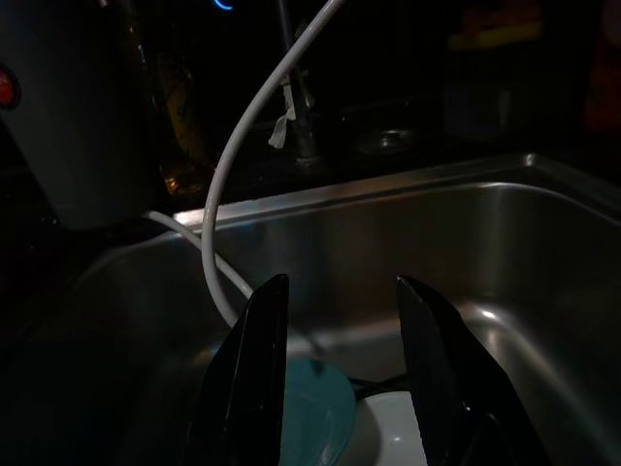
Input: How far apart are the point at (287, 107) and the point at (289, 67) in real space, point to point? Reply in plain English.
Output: They're about 4.6 inches apart.
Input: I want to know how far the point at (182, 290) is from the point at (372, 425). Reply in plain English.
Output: They're about 9.9 inches apart.
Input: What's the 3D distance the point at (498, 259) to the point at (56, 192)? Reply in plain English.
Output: Looks like 19.0 inches.
